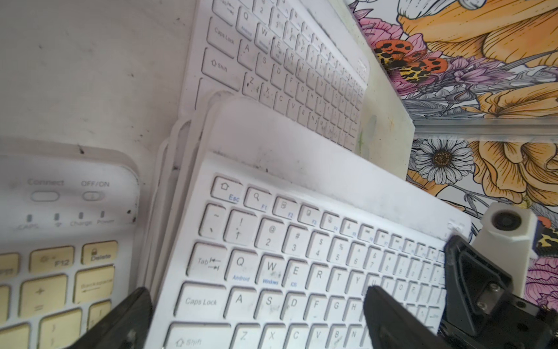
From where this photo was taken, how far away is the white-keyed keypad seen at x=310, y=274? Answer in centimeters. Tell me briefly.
The white-keyed keypad seen at x=310, y=274 sits 13.2 centimeters from the camera.

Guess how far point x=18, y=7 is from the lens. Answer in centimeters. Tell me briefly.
The camera is separated from point x=18, y=7 by 7.3 centimeters.

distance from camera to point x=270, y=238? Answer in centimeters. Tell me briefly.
The estimated depth of point x=270, y=238 from the camera is 11.6 centimeters.

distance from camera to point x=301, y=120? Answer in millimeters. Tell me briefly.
Point x=301, y=120 is at a depth of 208 millimeters.

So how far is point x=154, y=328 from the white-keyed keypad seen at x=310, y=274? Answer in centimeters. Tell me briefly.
The 3D distance between point x=154, y=328 and the white-keyed keypad seen at x=310, y=274 comes to 8.3 centimeters.

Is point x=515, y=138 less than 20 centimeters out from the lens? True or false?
False

